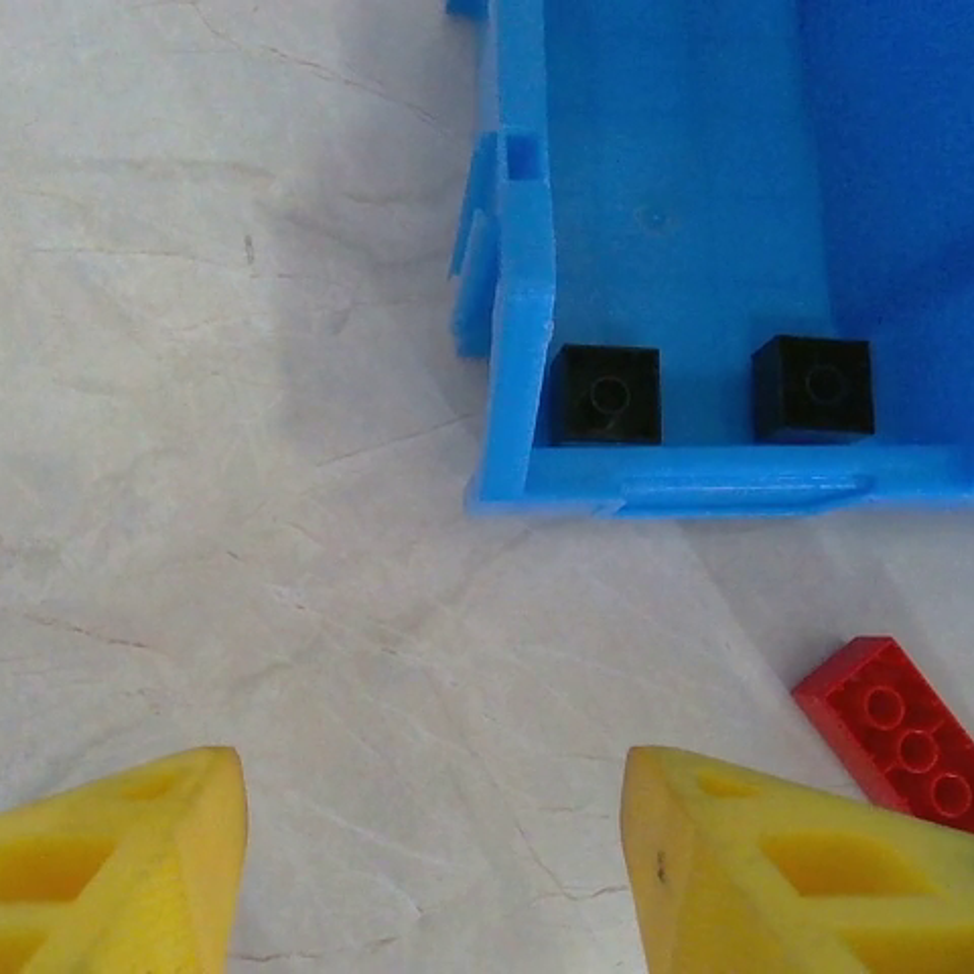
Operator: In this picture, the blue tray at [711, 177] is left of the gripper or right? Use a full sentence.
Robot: From the hand's current position, the blue tray at [711, 177] is to the right.
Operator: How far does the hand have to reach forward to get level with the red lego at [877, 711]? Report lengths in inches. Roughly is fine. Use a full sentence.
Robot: Only counting the approach direction, the red lego at [877, 711] is forward of the fingertip plane by 5 in.
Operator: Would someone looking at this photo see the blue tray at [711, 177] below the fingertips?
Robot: Nope.
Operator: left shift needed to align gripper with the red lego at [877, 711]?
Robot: Nope.
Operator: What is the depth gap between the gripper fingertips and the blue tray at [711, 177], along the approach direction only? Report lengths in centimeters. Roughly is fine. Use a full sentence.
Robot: The remaining forward travel before the fingers are even with the blue tray at [711, 177] is 25 cm.
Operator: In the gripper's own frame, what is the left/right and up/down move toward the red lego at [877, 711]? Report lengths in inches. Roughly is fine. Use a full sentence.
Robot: To line the gripper up with the red lego at [877, 711] in its own frame, it should move 6 in right and 4 in down.
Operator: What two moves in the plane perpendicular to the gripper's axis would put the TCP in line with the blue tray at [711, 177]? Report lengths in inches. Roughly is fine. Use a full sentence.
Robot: The sideways and vertical offset from the gripper's axis to the blue tray at [711, 177] is 4 in right and 2 in up.
